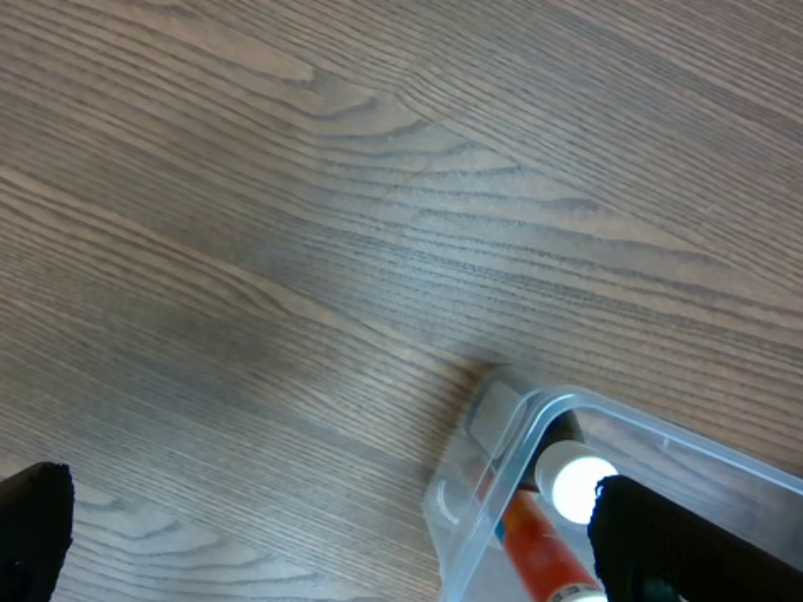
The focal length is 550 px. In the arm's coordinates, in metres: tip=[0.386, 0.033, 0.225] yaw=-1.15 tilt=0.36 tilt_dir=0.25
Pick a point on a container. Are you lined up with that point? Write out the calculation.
Container: pixel (793, 519)
Spot straight below the gripper: (305, 318)
Gap right in the picture ~ 0.325 m
Gap up in the picture ~ -0.133 m
Picture right, in the arm's axes = (cos(yaw), sin(yaw)) = (cos(-1.15), sin(-1.15)) = (0.408, -0.913)
Picture up, in the arm's axes = (-sin(yaw), cos(yaw)) = (0.913, 0.408)
Move = gap right * picture right + gap up * picture up = 0.325 * (0.408, -0.913) + (-0.133) * (0.913, 0.408) = (0.011, -0.351) m
Goal = tip + move = (0.386, 0.033) + (0.011, -0.351) = (0.397, -0.318) m
Length of the move = sqrt(0.011**2 + (-0.351)**2) = 0.351 m
Lined up (within 0.02 m)? 0.351 >= 0.02, so no
